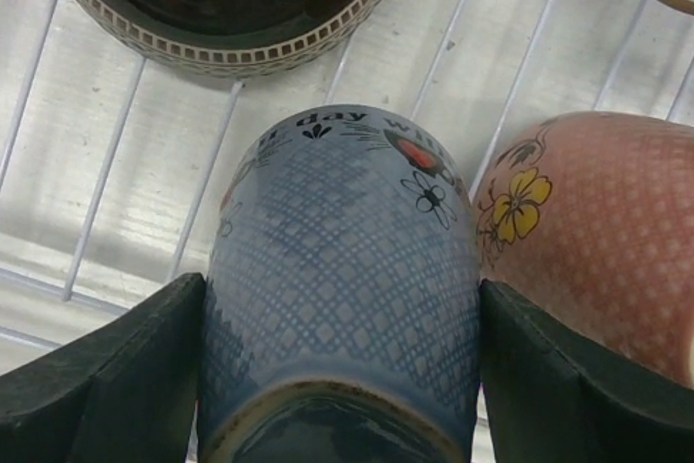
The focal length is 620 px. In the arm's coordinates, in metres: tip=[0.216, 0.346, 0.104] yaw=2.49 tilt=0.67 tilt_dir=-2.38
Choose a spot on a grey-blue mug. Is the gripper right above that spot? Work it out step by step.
Grey-blue mug: at (338, 388)
Spot straight below the gripper: (340, 288)
Offset right in the image ≈ -0.006 m
Offset up in the image ≈ -0.001 m
Image right, in the arm's axes = (cos(yaw), sin(yaw)) = (cos(2.49), sin(2.49)) = (-0.795, 0.606)
Image up, in the arm's axes = (-sin(yaw), cos(yaw)) = (-0.606, -0.795)
Move = offset right · image right + offset up · image up = -0.006 · (-0.795, 0.606) + (-0.001) · (-0.606, -0.795) = (0.005, -0.003) m
Goal = tip + move = (0.216, 0.346) + (0.005, -0.003) = (0.221, 0.343) m
Length of the move = √(0.005² + (-0.003)²) = 0.006 m
Lined up (within 0.02 m)? 0.006 < 0.02, so yes
